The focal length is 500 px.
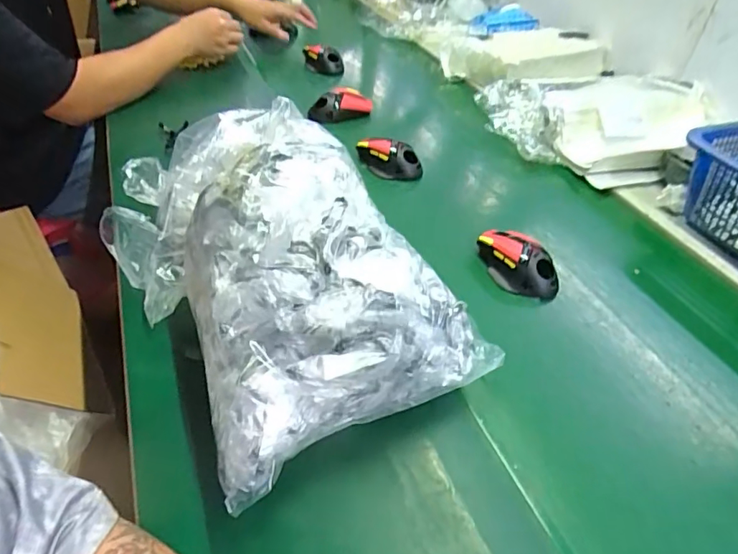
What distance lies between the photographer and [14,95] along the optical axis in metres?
0.81

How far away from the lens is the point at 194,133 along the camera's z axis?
0.65 meters

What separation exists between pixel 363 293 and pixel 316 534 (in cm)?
19.9

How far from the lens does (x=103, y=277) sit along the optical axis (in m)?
1.44

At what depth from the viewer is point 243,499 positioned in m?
0.37

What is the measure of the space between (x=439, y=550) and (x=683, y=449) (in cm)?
24.3

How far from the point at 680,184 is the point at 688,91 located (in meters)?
0.23

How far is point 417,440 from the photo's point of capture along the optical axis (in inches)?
17.77

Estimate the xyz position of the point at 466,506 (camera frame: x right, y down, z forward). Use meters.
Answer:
(0.081, 0.189, 0.416)

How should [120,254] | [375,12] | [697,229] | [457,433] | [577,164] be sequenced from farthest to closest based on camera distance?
[375,12] → [577,164] → [697,229] → [120,254] → [457,433]

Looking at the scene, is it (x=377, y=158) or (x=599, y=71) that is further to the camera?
(x=599, y=71)

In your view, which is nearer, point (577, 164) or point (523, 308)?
point (523, 308)

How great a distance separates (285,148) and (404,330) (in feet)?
0.70

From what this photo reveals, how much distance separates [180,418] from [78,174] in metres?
0.74

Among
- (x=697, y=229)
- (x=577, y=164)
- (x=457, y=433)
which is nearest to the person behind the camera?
(x=457, y=433)

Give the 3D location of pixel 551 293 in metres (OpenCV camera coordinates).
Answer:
(0.213, 0.020, 0.587)

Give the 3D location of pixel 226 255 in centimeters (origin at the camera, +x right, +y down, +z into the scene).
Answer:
(-12.4, -1.9, 43.9)

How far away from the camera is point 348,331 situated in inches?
15.67

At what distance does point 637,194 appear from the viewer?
0.76 metres

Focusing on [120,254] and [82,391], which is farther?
[82,391]

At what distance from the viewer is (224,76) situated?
101.6 cm

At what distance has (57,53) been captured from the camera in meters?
0.81

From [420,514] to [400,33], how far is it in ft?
3.52
